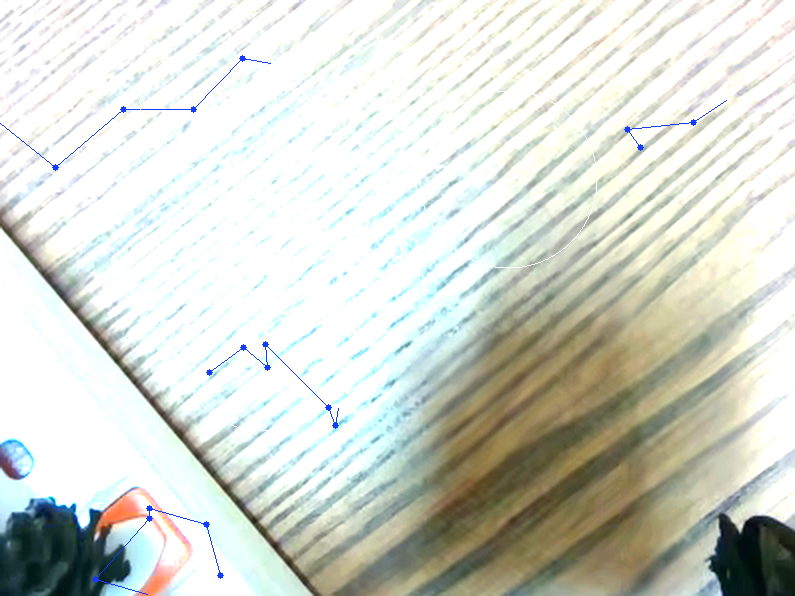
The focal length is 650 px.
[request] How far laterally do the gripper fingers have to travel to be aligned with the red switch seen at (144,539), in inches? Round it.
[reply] Looks like 2 inches left.
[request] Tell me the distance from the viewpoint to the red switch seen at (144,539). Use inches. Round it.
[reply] Close to 4 inches.
